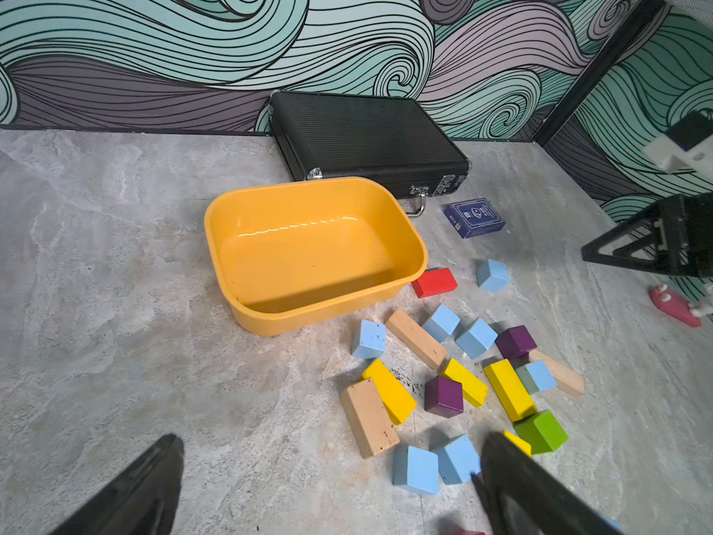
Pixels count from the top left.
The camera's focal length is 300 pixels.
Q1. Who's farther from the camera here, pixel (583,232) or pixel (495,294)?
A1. That would be pixel (583,232).

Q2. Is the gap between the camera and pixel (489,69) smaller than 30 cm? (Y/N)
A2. N

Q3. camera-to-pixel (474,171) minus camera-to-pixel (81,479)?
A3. It's 43.8 cm deeper.

